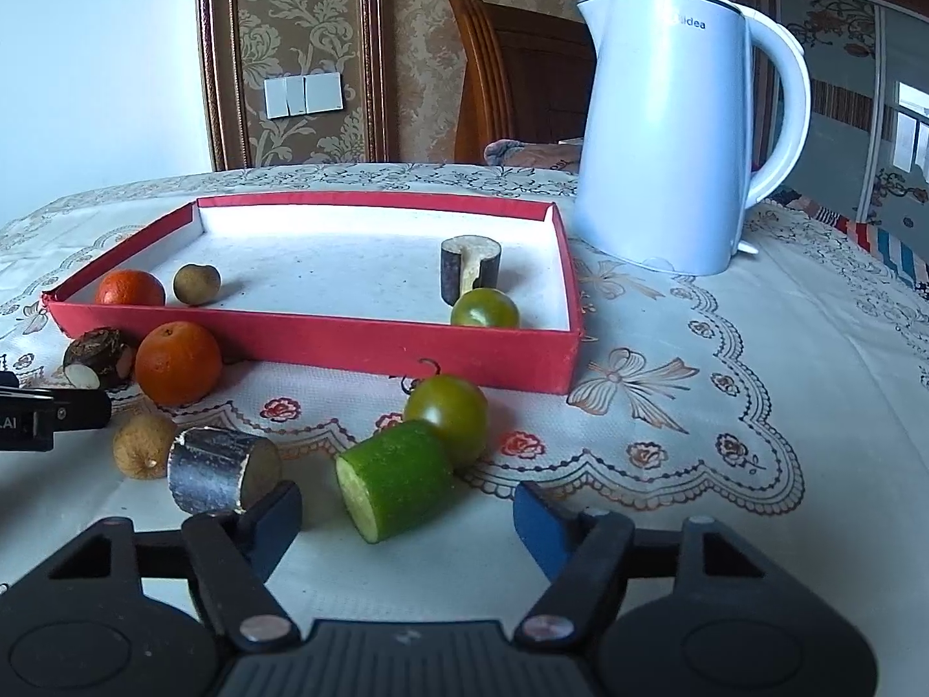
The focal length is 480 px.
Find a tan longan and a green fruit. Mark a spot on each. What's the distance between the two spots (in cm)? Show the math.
Tan longan: pixel (140, 444), depth ≈ 16.5 cm
Green fruit: pixel (447, 409), depth ≈ 16.6 cm
Gap in the image plane ≈ 11.8 cm
Depth gap = 16.6 − 16.5 = 0.1 cm
Straight-line distance = √(gap in the image plane² + depth gap²) = √(11.8² + 0.1²) = 11.8 cm
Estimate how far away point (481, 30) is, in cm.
98.9
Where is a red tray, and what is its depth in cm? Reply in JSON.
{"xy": [317, 344], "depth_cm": 22.0}
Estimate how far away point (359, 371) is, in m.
0.230
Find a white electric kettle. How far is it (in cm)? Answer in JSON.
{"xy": [673, 131], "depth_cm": 28.2}
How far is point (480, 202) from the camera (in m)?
0.349
